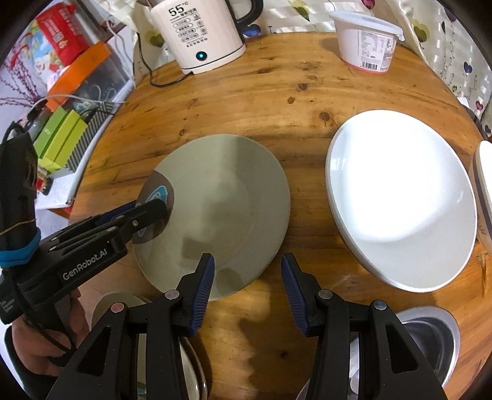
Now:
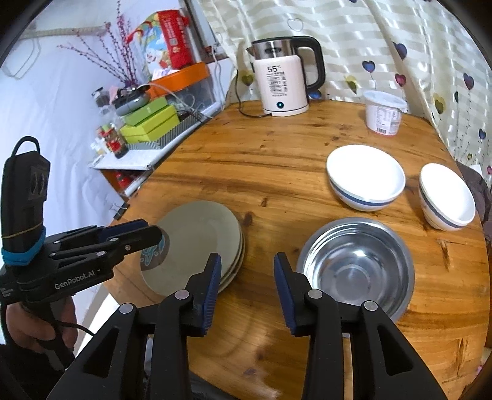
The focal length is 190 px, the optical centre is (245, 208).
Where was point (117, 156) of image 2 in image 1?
[45, 193]
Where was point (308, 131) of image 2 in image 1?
[253, 83]
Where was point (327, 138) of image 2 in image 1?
[288, 90]
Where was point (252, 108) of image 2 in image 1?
[169, 72]
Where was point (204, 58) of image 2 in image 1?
[102, 36]
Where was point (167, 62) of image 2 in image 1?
[57, 63]
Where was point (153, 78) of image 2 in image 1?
[48, 89]
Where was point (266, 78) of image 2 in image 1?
[171, 25]
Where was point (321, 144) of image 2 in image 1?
[281, 102]
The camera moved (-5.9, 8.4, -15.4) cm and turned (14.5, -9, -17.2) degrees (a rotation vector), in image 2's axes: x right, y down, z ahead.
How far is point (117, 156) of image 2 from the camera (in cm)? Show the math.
In image 1: (45, 193)
Lens distortion: too large to triangulate
Depth ≈ 66.8 cm
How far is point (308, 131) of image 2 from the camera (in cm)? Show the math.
In image 1: (253, 83)
Lens distortion: too large to triangulate
Depth ≈ 40.8 cm
